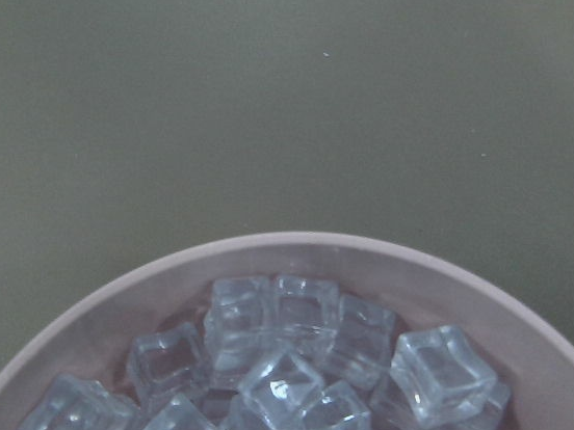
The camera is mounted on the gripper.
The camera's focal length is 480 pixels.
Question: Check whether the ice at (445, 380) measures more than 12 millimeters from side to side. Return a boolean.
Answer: True

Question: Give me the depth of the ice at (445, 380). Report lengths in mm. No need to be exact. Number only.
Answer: 147

